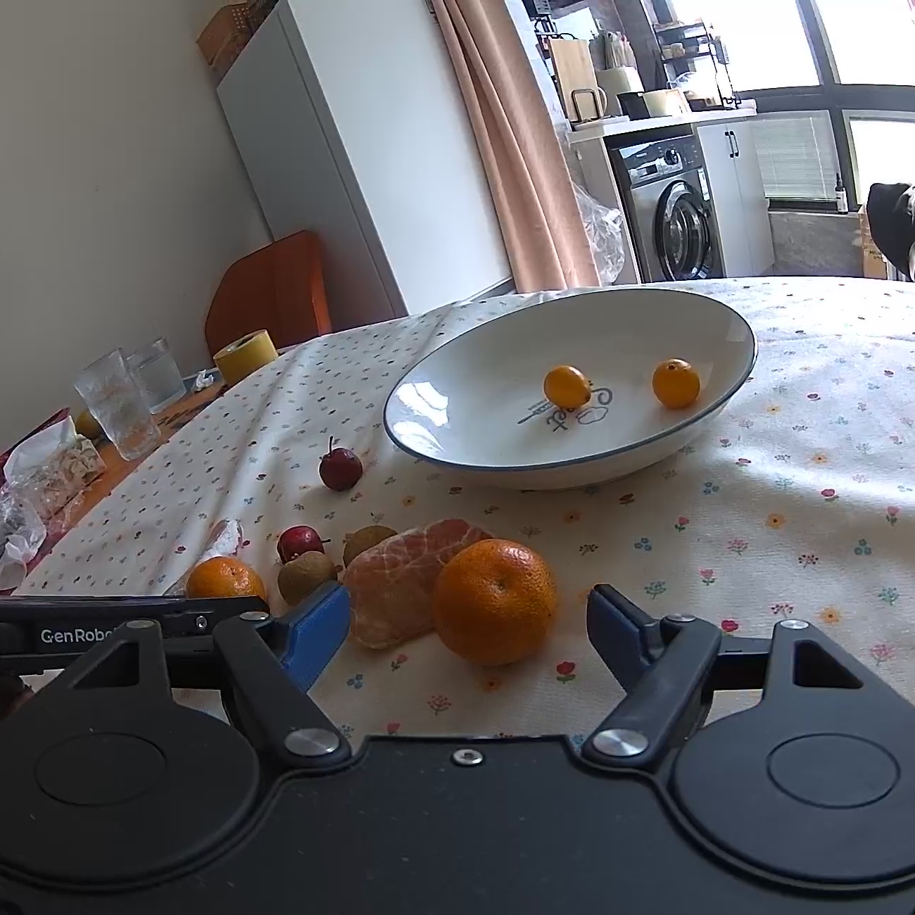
Comparing the small orange fruit at (x=496, y=592) with the yellow tape roll, the nearer to the camera is the small orange fruit.
The width of the small orange fruit at (x=496, y=592) is 40 mm.
Judging by eye, the white bowl is 320 mm from the camera.
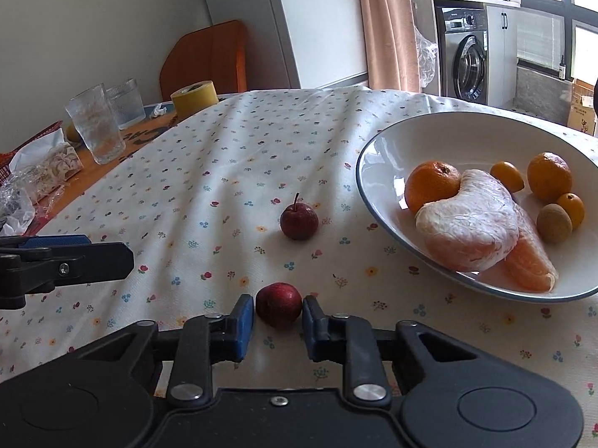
Comparing the yellow tape roll with the small dark red apple at (x=299, y=222), the nearer to the camera is the small dark red apple.
Judging by eye, the white fridge is 783 mm from the camera.
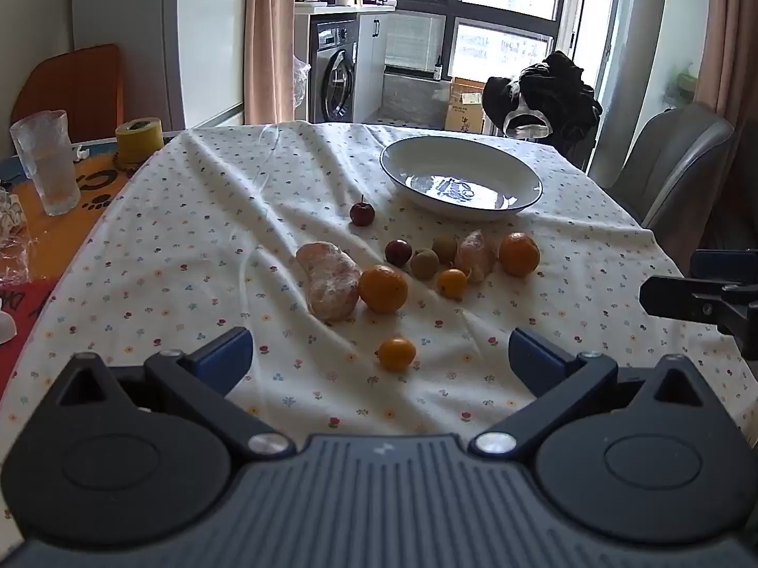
Comparing the small orange fruit at (x=518, y=251) with the white plate, the nearer to the camera is the small orange fruit.
Judging by eye, the yellow tape roll is 496 mm from the camera.
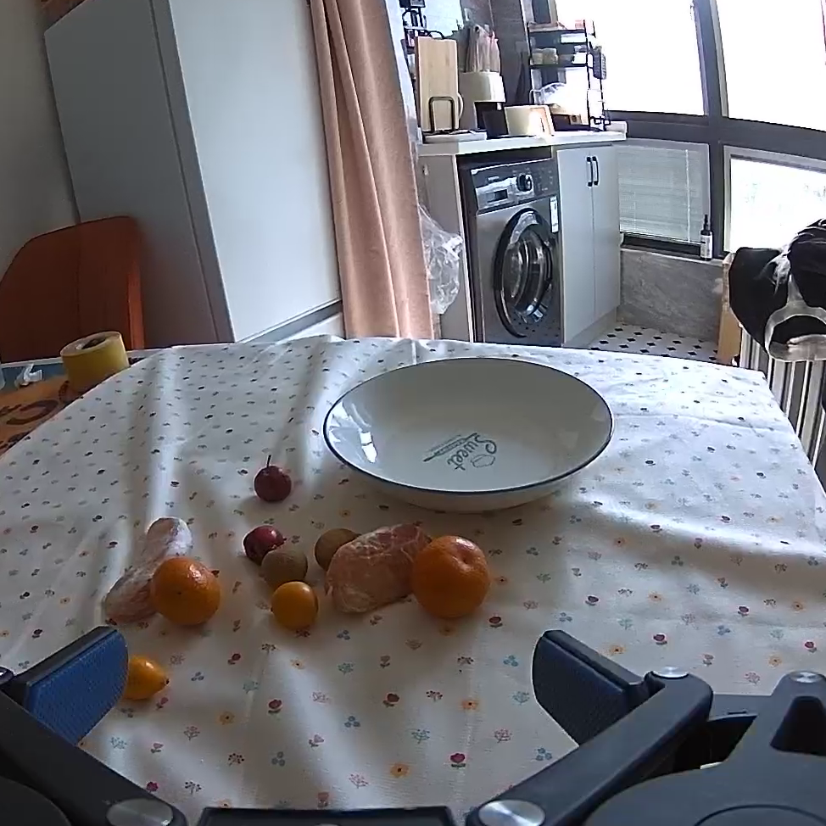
Comparing the white bowl with the small orange fruit at (x=452, y=577), the nearer to the camera is the small orange fruit.
Judging by eye, the yellow tape roll is 706 mm from the camera.
